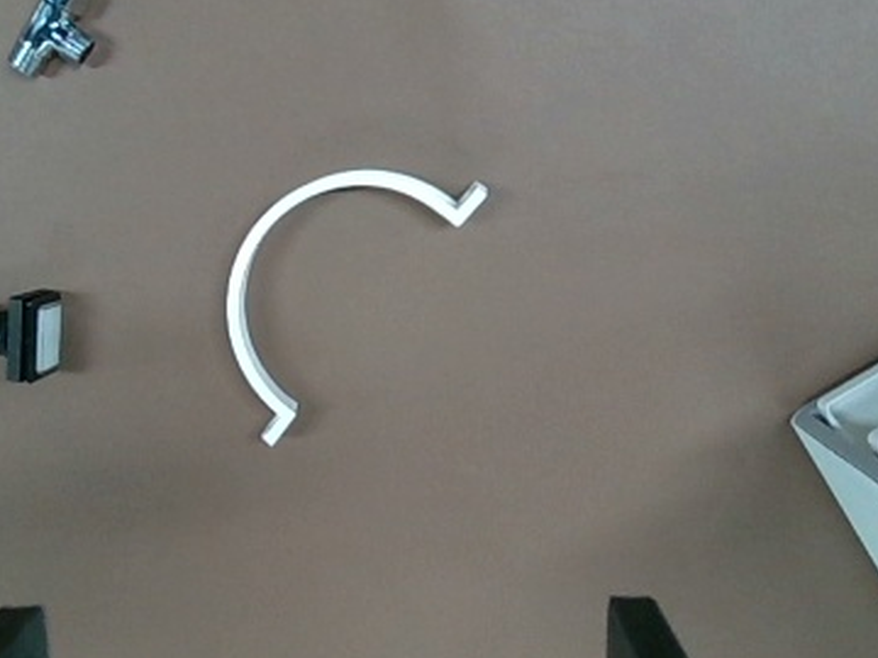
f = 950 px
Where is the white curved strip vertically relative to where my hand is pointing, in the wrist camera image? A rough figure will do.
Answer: Offset is 77 millimetres up.
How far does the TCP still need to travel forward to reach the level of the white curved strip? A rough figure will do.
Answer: About 395 millimetres along the axis.
